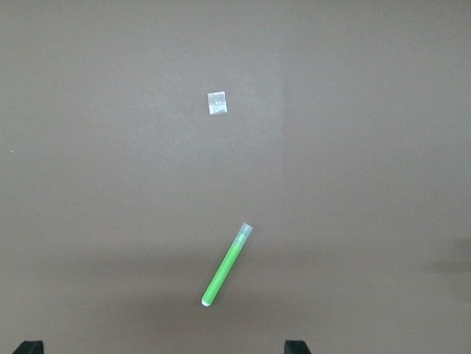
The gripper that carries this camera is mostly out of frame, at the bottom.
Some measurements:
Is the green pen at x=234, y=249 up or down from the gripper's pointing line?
down

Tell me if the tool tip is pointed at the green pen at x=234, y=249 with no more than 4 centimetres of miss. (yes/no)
no

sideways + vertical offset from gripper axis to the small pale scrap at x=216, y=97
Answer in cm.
right: 4.5 centimetres, up: 16.3 centimetres

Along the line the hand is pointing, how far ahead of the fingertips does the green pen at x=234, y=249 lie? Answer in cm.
about 40.0 centimetres

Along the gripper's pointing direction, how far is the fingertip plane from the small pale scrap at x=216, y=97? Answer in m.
about 0.414 metres

